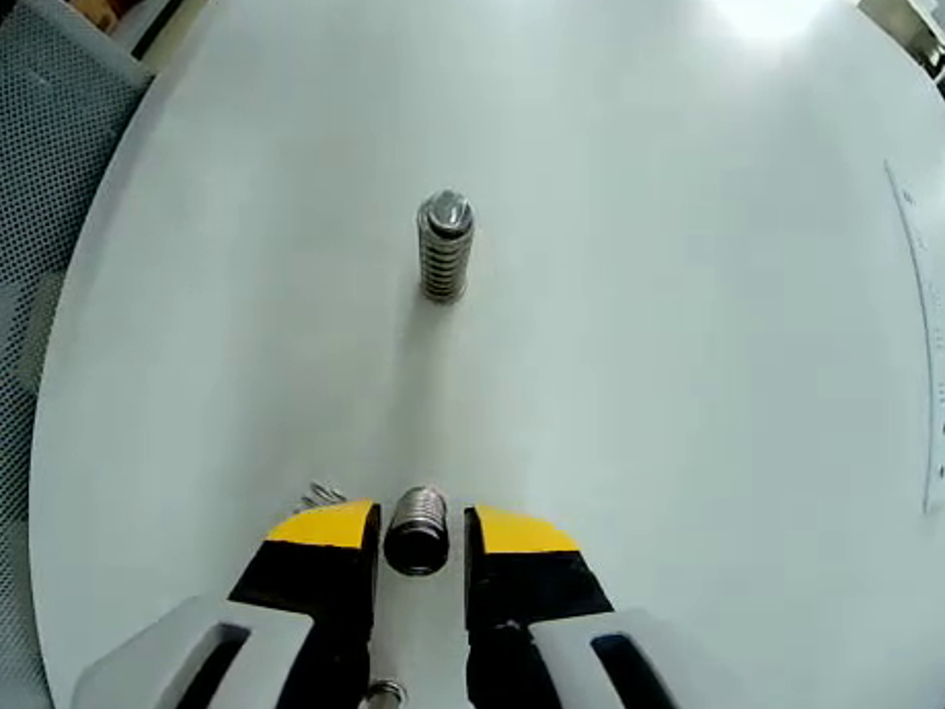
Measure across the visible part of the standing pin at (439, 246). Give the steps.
Real span ~ 1.4 cm
Edge pixels: (420, 246), (471, 246)
Span in the image = 471 - 420 = 51 px
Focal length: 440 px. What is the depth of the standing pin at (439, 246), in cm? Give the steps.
Depth = focal length * real span / span in the image = 440 * 1.4 / 51 = 12.1 cm
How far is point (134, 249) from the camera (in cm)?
17.7
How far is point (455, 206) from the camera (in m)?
0.110
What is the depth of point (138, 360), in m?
0.161
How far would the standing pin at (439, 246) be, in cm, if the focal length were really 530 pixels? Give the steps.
Depth = focal length * real span / span in the image = 530 * 1.4 / 51 = 14.5 cm
